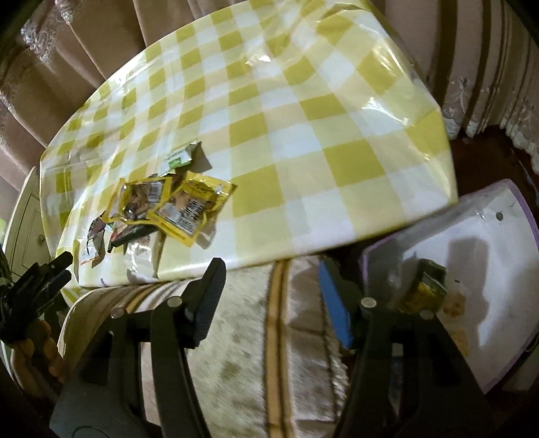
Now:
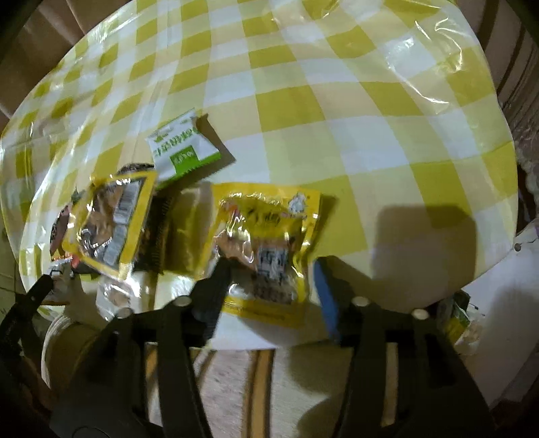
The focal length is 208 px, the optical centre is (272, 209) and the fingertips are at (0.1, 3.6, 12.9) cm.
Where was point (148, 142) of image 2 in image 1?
[166, 162]
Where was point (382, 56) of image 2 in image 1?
[319, 75]
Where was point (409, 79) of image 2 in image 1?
[339, 88]
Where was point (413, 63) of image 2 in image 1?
[340, 74]
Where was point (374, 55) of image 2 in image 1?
[314, 77]
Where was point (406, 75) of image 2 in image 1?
[336, 86]
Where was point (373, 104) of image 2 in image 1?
[304, 115]
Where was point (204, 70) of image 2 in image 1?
[200, 110]
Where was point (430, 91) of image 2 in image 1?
[354, 92]
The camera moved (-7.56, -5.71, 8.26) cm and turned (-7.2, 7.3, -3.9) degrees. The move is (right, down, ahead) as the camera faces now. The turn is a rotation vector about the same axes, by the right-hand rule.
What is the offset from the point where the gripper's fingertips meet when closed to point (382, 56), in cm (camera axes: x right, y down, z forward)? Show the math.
In image 1: (319, 75)
Lens distortion: too large to triangulate
Depth by eye ≈ 17.3 cm
Right of the camera ≈ 13.4 cm
Down from the camera ≈ -18.7 cm
Offset = (right, down, depth) - fingertips = (13.4, -18.7, 17.3) - (0.1, 3.6, 12.9) = (13.3, -22.3, 4.4) cm
If I closed now, would that point be between the fingertips? no
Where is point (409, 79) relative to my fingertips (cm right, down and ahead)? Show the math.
In image 1: (339, 88)
Lens distortion: too large to triangulate
Depth by eye ≈ 16.2 cm
Right of the camera ≈ 15.5 cm
Down from the camera ≈ -14.8 cm
Offset = (right, down, depth) - fingertips = (15.5, -14.8, 16.2) - (0.1, 3.6, 12.9) = (15.4, -18.4, 3.3) cm
If I closed now, would that point be between the fingertips? no
